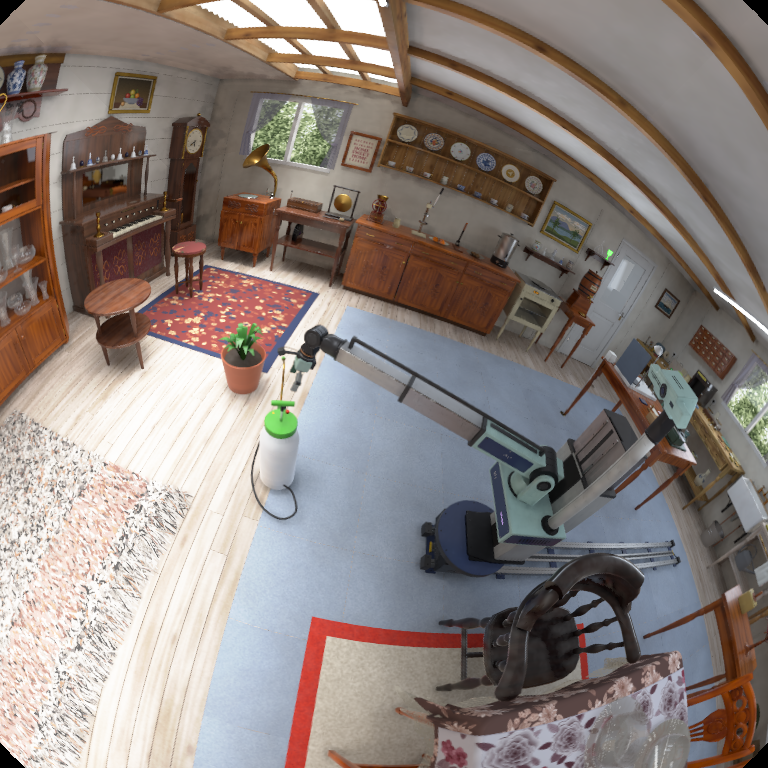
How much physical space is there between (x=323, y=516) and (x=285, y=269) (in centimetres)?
311.0

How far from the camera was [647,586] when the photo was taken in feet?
5.133

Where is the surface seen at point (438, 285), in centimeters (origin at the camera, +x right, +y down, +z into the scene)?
(61.5, -111.2, 342.4)

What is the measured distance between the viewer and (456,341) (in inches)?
136.50

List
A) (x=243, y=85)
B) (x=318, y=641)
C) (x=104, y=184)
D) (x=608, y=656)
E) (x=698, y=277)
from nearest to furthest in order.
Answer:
(x=318, y=641)
(x=608, y=656)
(x=104, y=184)
(x=243, y=85)
(x=698, y=277)

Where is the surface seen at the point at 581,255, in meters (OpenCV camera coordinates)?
(2.639, -1.717, 3.423)

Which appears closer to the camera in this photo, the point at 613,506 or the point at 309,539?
the point at 309,539

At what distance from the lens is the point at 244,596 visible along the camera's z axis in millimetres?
1095

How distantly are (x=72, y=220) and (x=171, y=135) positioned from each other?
1.657 m

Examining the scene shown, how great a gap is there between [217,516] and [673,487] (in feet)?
15.693

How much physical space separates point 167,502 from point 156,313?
1.871 metres

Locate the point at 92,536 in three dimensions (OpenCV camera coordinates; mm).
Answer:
(-1422, 744, 946)

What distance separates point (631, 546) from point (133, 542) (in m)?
3.398

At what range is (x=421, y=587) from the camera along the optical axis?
4.511ft

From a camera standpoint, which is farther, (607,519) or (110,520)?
(607,519)

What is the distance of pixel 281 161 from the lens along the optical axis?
3079mm

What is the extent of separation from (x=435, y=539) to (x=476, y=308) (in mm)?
2770

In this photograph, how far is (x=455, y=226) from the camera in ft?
11.416

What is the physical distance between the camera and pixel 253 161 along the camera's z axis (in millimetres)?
2863

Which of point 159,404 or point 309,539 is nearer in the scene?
point 309,539

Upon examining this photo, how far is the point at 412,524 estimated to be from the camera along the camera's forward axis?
5.426ft

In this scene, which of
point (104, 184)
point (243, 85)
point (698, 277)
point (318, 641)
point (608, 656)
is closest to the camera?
point (318, 641)

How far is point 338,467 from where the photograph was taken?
1805 mm
